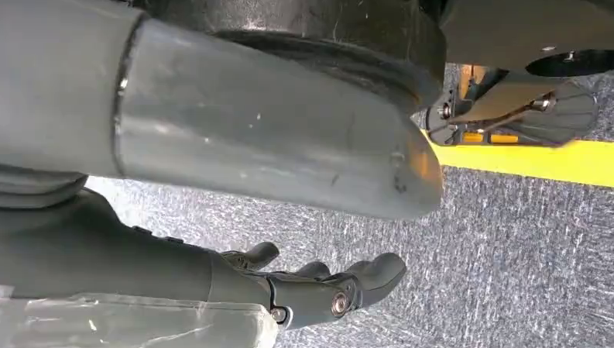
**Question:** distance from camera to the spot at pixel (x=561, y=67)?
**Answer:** 14.0 centimetres.

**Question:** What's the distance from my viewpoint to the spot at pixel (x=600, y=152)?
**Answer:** 26.2 centimetres.

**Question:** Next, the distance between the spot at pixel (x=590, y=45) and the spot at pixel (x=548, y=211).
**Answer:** 21.9 centimetres.

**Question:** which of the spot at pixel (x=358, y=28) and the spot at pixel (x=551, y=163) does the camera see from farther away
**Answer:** The spot at pixel (x=551, y=163).

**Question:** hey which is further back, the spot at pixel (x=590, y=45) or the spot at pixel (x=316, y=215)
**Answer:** The spot at pixel (x=316, y=215).

